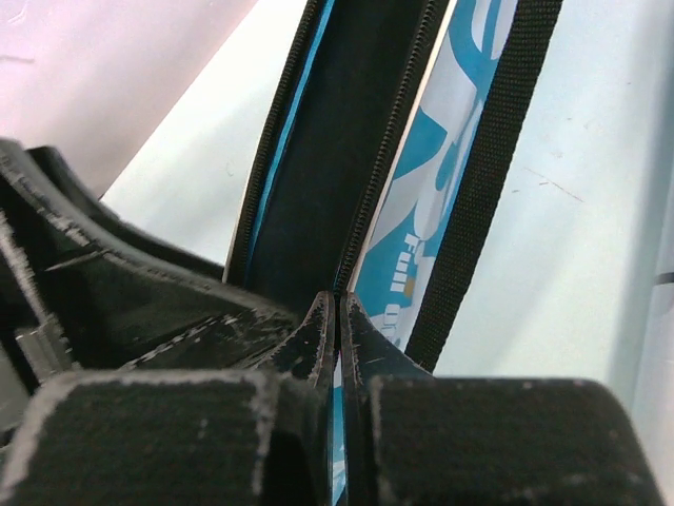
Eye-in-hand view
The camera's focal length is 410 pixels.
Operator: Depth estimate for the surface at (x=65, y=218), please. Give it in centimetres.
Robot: 11.8 centimeters.
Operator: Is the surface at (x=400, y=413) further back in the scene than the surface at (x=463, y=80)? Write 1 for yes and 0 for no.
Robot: 0
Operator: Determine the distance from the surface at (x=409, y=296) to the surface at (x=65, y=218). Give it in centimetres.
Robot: 12.8 centimeters.
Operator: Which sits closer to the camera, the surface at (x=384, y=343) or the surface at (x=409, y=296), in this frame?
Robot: The surface at (x=384, y=343).
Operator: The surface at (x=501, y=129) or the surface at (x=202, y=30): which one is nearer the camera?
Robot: The surface at (x=501, y=129).
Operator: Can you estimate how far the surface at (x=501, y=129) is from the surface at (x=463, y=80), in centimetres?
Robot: 3.0 centimeters.
